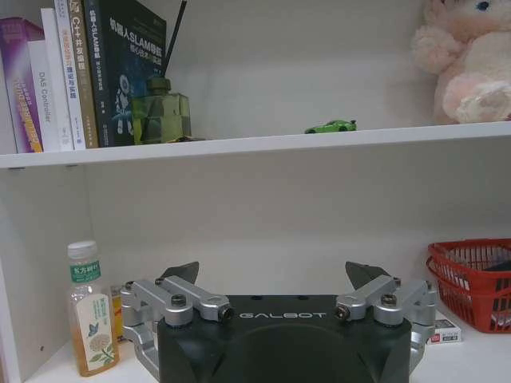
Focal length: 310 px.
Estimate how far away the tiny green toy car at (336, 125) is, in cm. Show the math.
Physical size ≈ 7.1 cm
Edge pixels: (311, 128), (356, 124)
Size in the image = √((356 - 311)² + (128 - 124)²) = 45 px
Depth = focal length × physical size / size in the image = 310 × 7.1 / 45 = 48.9 cm
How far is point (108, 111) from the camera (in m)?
0.472
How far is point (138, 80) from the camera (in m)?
0.553
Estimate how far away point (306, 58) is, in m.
0.632
